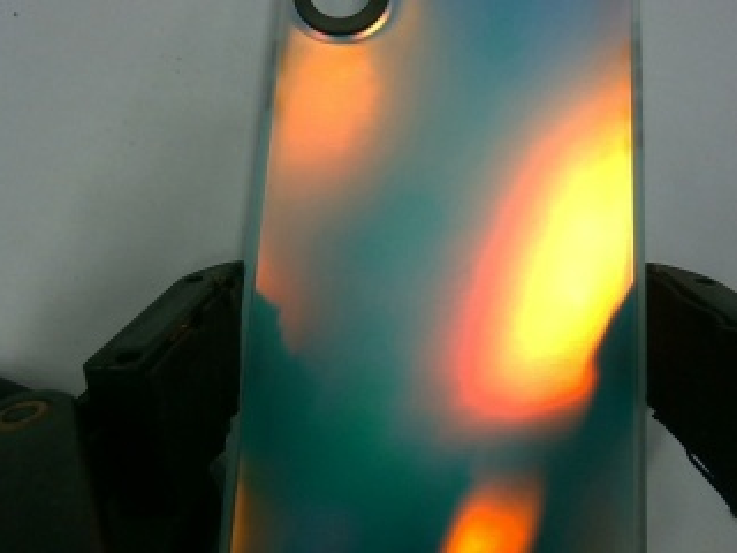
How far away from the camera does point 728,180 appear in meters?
0.102

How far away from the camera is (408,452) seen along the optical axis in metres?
0.080

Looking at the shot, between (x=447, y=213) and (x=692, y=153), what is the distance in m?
0.061

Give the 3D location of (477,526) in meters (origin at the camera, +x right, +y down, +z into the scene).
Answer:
(0.017, 0.040, 0.078)

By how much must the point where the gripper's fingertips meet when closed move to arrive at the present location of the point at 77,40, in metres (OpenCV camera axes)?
(-0.080, -0.060, 0.001)

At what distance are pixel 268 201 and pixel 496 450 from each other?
2.28 inches

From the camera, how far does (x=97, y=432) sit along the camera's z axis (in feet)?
0.212

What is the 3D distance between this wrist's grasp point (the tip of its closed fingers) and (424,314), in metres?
0.031

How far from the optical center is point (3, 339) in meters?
0.105

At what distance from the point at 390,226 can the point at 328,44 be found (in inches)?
1.55

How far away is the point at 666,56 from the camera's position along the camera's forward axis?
0.350 feet

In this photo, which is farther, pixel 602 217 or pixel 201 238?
pixel 201 238

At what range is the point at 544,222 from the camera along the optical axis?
8.3cm

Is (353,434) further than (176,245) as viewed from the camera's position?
No

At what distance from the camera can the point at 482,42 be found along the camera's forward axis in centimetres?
9.1

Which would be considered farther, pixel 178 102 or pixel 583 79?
pixel 178 102

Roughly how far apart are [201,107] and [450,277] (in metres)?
0.068

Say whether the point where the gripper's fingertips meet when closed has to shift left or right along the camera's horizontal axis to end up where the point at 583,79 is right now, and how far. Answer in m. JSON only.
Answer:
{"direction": "right", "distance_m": 0.024}

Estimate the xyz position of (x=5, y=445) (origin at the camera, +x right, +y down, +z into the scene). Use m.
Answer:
(-0.039, 0.018, 0.055)

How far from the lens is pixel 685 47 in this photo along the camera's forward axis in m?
0.107

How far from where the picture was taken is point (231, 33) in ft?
0.369

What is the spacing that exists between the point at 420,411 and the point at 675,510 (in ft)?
0.195

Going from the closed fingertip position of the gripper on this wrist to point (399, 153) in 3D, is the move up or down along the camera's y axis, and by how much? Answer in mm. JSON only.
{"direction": "up", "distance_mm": 29}

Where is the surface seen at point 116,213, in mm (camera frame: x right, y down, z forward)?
(-53, -13, 108)

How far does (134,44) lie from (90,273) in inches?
2.03
